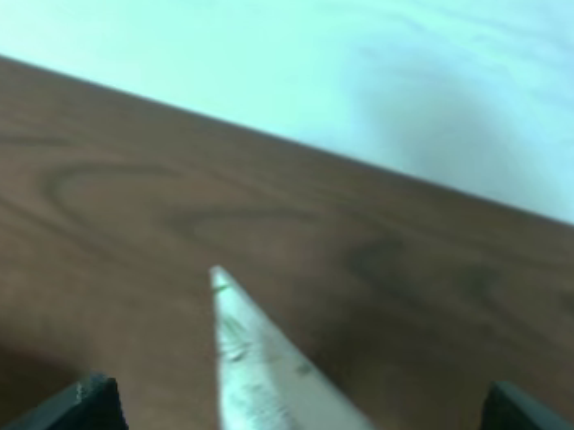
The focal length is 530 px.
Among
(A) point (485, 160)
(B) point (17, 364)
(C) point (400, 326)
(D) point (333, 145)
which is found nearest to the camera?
(B) point (17, 364)

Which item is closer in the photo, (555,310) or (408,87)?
(408,87)

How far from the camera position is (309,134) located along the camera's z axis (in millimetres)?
439

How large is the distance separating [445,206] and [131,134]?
265 millimetres

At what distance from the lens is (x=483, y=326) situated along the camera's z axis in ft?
1.249

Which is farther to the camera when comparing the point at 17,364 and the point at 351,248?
the point at 351,248

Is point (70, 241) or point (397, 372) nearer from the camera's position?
point (397, 372)

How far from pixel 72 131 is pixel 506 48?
33.1 cm

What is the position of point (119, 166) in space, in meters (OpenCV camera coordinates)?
(-0.132, -0.038, 0.422)

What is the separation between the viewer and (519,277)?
1.325 ft

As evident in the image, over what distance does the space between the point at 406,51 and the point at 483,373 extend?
22.5 cm

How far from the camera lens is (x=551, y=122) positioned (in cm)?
35.7

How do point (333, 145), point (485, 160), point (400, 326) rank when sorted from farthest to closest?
point (333, 145) → point (485, 160) → point (400, 326)

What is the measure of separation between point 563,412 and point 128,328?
302mm

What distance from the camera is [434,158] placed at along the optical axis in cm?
42.0

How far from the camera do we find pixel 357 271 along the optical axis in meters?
0.394

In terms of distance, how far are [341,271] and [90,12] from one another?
10.51 inches

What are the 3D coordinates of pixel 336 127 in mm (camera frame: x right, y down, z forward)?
(40, -69, 422)

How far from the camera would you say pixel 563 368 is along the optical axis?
36.9 cm

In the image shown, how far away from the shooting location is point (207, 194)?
1.365ft

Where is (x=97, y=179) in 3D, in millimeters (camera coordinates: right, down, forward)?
(-147, -27, 414)

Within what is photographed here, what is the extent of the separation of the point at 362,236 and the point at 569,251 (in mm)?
170

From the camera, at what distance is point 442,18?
0.317 metres
